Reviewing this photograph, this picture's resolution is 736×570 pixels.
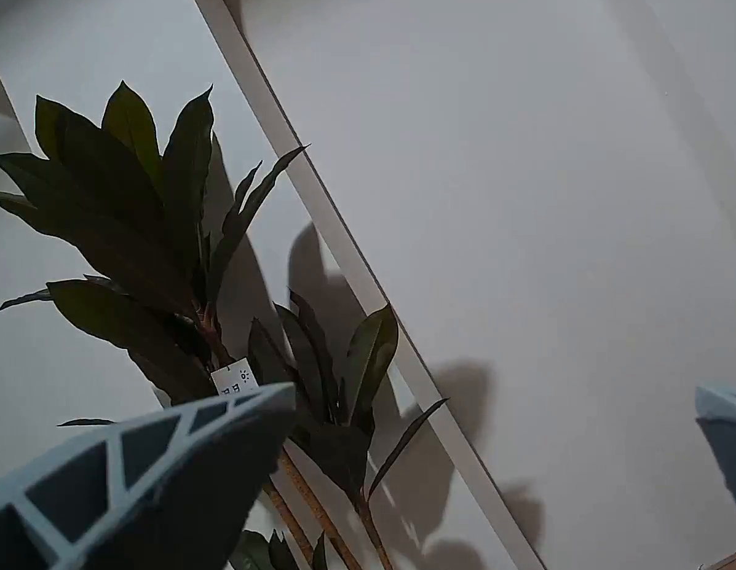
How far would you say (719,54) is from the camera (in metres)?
1.020

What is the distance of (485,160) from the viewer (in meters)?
1.332

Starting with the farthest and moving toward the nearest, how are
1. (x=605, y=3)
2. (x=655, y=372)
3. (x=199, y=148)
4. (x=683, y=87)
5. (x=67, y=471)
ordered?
(x=655, y=372) > (x=605, y=3) > (x=683, y=87) > (x=199, y=148) > (x=67, y=471)

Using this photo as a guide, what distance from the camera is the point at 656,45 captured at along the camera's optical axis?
1106 mm

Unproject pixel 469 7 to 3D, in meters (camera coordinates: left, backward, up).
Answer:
(-0.212, -1.291, 0.631)

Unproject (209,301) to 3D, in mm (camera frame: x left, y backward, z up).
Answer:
(282, -1115, -30)

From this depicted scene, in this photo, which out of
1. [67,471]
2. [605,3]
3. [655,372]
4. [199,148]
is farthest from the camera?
[655,372]

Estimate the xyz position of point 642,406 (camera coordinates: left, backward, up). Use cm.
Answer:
(-62.7, -132.4, -29.9)

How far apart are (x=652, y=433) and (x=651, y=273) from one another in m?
0.386

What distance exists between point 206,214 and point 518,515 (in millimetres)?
995

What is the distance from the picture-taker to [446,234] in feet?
4.521

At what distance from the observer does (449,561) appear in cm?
128.6

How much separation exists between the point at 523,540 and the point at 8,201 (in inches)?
49.10

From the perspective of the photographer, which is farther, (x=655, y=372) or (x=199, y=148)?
(x=655, y=372)

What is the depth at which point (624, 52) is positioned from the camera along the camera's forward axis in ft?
4.002

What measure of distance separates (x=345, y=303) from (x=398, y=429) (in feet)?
0.917

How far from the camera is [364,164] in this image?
1400 millimetres

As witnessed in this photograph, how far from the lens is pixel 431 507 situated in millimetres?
1277

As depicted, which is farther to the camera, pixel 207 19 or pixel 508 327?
pixel 508 327

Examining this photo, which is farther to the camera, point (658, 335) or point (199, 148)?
point (658, 335)

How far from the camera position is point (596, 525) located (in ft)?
4.560

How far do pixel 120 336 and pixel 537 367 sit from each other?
86.5 cm

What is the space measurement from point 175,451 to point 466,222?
1.307 metres
